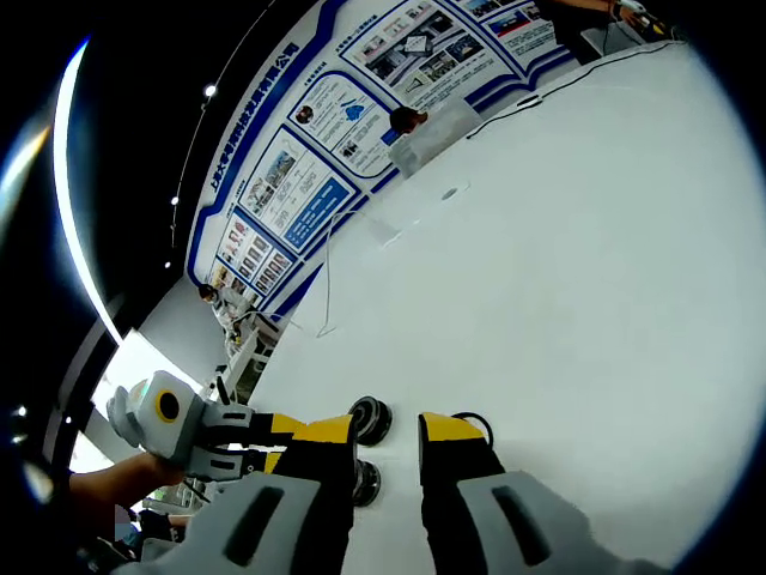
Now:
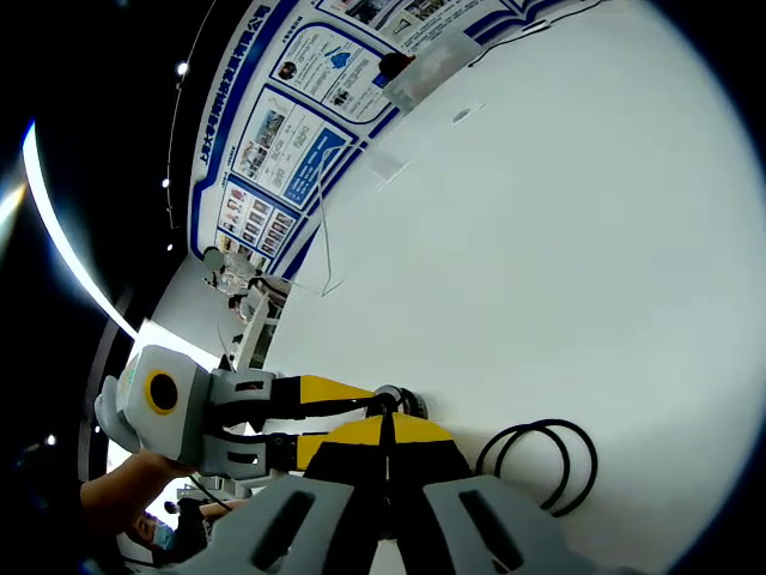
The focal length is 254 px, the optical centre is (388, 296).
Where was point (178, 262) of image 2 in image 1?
[173, 281]
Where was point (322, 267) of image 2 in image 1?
[321, 310]
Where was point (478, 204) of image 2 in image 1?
[444, 277]
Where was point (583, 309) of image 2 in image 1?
[492, 349]
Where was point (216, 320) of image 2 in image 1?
[198, 344]
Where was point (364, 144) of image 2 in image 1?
[366, 198]
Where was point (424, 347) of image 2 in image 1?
[394, 375]
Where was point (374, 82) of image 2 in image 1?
[382, 138]
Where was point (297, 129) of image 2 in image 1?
[305, 175]
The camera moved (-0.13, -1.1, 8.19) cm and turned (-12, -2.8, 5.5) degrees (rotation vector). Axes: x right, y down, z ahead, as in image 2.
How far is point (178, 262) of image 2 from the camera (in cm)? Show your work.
In image 1: (173, 281)
Lens distortion: too large to triangulate
Depth by eye ≈ 327.6 cm
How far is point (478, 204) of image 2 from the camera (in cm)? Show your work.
In image 1: (444, 277)
Lens distortion: too large to triangulate
Depth by eye ≈ 19.3 cm
